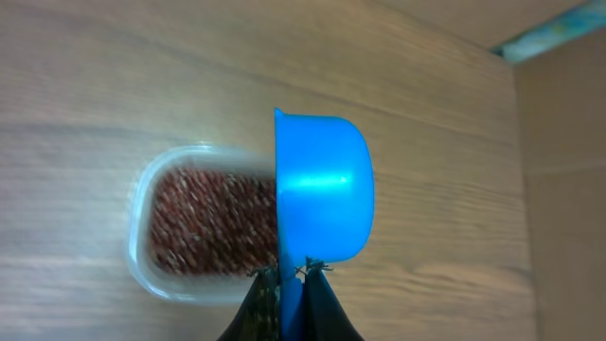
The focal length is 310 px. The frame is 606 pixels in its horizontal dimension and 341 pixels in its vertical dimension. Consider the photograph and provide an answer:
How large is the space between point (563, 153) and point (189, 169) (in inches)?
22.00

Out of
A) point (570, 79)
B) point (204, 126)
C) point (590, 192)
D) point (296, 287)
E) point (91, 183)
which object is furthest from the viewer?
point (570, 79)

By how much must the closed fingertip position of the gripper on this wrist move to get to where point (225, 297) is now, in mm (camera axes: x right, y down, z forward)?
(-58, 65, 143)

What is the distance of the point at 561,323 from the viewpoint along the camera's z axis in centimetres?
45.9

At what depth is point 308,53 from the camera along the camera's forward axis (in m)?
0.382

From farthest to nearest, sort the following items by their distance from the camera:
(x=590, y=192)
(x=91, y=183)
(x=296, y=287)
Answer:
1. (x=590, y=192)
2. (x=91, y=183)
3. (x=296, y=287)

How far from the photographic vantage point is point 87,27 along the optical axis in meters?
0.285

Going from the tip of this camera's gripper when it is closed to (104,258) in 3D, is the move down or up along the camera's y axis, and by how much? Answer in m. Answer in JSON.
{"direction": "down", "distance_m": 0.042}

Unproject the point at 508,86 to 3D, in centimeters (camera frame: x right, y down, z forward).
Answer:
(37.7, -14.9, 55.0)

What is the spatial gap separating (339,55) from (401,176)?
7.11 inches

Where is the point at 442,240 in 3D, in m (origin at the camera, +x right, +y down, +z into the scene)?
(0.197, 0.098, 0.423)

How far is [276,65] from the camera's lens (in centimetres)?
36.1

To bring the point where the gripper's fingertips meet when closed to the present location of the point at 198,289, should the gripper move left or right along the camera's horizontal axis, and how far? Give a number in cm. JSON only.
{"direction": "left", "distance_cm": 7.7}

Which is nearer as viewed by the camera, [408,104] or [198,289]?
[198,289]

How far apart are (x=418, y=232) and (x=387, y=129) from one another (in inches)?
5.68

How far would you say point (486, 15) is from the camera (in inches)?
18.43

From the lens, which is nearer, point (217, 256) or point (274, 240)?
point (217, 256)

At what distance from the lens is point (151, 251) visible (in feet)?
0.789

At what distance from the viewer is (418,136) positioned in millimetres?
436

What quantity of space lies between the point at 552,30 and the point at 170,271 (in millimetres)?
664

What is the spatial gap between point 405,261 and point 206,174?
27.3cm

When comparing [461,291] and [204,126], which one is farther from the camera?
[461,291]

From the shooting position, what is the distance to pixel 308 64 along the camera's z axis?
14.93 inches

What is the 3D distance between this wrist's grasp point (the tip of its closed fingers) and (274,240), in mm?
201

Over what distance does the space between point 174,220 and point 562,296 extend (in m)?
0.563

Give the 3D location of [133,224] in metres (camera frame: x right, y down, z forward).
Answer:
(-0.115, 0.039, 0.211)

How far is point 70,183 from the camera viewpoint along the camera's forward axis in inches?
10.23
